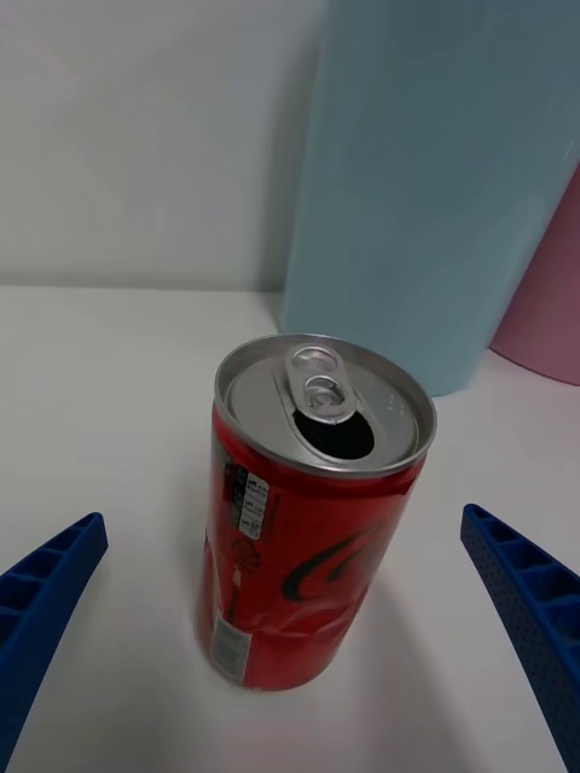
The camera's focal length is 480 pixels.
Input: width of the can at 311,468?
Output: Approximately 4.5 centimeters
